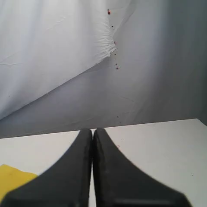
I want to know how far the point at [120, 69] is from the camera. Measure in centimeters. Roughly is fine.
88 cm or so.

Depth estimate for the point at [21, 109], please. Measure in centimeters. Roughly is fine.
The camera is 88 cm from the point at [21, 109].

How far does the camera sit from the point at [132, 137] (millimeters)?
The point at [132, 137] sits about 620 mm away.

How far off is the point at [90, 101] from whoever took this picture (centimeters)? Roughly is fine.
About 92 cm from the camera.

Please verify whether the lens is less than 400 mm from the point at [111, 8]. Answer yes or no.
no

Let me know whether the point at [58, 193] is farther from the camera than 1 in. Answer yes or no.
yes

